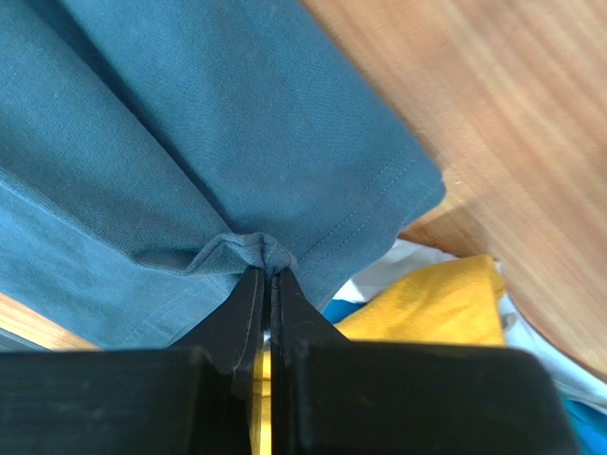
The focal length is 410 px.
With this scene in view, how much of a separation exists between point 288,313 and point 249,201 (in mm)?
80

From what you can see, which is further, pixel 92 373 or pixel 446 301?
pixel 446 301

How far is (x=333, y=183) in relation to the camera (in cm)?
17.3

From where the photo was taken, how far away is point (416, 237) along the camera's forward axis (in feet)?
0.675

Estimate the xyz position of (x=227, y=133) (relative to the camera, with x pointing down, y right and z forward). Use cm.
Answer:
(-3.6, -2.9, 15.4)

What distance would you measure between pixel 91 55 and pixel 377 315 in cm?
15.7

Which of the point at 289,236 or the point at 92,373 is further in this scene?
the point at 289,236

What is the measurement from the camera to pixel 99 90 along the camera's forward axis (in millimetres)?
139

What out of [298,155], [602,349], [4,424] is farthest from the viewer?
[602,349]

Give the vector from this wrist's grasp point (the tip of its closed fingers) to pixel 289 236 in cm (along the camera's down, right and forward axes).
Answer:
(-1.3, 0.8, 2.8)

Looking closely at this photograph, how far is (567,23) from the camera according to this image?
14.3cm

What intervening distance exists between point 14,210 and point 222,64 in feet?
0.425

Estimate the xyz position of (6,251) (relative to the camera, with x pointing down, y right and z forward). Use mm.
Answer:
(13, -160, 204)

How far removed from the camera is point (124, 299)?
235 millimetres

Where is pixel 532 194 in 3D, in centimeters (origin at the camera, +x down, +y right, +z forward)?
(-1.5, 10.0, 18.9)

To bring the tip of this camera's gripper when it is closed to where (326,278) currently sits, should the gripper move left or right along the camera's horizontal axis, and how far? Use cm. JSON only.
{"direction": "right", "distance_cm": 2.4}

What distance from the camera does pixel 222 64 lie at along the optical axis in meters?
0.141

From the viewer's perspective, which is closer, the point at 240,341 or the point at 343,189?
the point at 240,341

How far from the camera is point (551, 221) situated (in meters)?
0.198

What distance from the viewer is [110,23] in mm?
132

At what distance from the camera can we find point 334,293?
190 mm

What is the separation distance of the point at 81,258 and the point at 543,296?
0.827 ft

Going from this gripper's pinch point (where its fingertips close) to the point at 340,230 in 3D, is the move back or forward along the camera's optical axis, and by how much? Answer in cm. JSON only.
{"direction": "forward", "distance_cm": 3.1}

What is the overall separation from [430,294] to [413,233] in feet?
0.117

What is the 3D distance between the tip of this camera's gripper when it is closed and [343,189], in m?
0.052

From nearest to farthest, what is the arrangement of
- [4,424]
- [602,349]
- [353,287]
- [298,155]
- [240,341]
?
[4,424]
[240,341]
[298,155]
[353,287]
[602,349]

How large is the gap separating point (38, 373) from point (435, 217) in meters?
0.187
